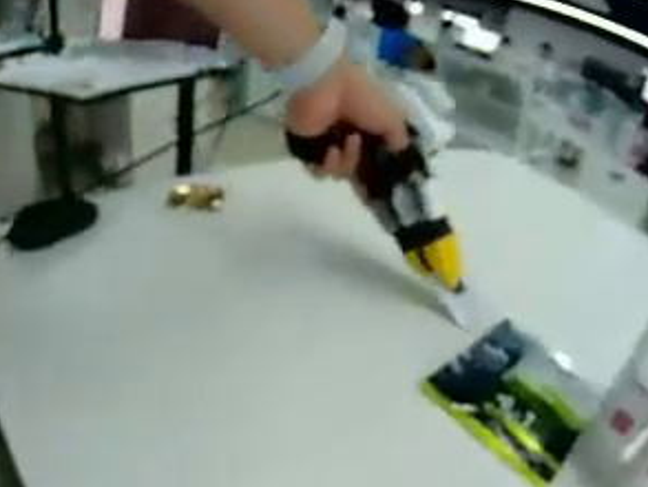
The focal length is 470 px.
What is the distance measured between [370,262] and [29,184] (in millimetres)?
1539

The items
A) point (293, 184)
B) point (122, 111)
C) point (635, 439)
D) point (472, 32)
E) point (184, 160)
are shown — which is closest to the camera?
point (635, 439)

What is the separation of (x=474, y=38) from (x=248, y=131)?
10.349ft

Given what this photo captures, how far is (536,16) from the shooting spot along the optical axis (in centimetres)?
445.8

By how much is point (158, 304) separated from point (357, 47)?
305.4cm

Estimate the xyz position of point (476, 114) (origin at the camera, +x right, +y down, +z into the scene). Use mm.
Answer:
(666, -592, 1936)

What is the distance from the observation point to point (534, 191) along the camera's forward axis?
0.89 meters

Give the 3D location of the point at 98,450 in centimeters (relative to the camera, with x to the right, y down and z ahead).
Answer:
(-12.4, 11.0, 21.7)

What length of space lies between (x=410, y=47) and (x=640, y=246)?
2.35m

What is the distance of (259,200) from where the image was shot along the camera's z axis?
1.806 feet

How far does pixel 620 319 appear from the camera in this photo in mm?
494

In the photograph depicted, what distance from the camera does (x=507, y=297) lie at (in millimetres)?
461

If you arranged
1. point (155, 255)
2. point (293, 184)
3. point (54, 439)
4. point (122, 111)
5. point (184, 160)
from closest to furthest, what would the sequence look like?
point (54, 439) → point (155, 255) → point (293, 184) → point (184, 160) → point (122, 111)

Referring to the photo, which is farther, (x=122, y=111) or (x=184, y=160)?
(x=122, y=111)

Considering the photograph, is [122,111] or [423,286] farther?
[122,111]

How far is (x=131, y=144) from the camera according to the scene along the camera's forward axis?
6.239ft

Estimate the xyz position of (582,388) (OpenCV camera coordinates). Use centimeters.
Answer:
(22.8, 10.8, 34.8)

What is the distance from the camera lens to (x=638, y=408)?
239 mm

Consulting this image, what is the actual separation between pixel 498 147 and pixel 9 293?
1936 millimetres

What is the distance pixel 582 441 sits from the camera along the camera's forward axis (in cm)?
27.6

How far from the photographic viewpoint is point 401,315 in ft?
1.28

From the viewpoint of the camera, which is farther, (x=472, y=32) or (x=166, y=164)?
(x=472, y=32)

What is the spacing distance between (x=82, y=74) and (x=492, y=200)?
654mm
